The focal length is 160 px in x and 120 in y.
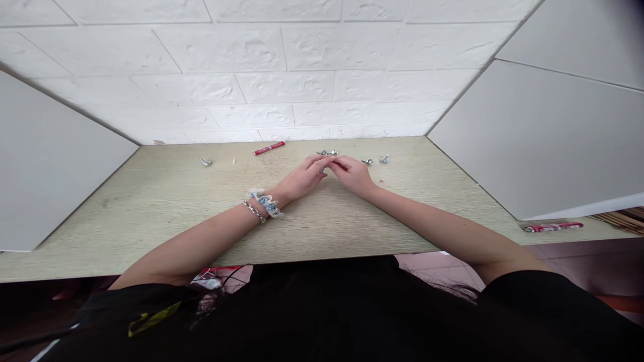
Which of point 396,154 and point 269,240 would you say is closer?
point 269,240

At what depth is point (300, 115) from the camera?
41.0 cm

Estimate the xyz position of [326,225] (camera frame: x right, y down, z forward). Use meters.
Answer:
(0.020, 0.105, 0.295)

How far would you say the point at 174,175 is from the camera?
0.392 m

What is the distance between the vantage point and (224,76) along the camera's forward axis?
0.317 meters

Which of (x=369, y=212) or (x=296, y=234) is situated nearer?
(x=296, y=234)

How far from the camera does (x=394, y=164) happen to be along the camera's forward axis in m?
0.416

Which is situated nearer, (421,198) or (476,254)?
(476,254)

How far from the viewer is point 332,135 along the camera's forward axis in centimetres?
48.6

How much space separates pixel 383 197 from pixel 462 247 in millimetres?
135

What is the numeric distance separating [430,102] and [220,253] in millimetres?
616

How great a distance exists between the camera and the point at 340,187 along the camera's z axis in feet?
1.156

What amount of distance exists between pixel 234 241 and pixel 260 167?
0.747 ft

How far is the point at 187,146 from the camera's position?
475 mm

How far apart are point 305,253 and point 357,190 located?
0.167m

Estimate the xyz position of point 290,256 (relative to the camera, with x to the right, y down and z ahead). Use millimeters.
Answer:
(-42, 158, 257)

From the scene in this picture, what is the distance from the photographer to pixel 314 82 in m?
0.337

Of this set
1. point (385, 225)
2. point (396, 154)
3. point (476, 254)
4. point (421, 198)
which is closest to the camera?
point (476, 254)

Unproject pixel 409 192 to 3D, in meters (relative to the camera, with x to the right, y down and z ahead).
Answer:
(0.207, 0.031, 0.352)

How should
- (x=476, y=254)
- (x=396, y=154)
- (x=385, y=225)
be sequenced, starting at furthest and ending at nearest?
(x=396, y=154) → (x=385, y=225) → (x=476, y=254)

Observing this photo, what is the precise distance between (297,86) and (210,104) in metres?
0.209

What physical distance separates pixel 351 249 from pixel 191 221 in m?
0.303

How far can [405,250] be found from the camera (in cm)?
26.3
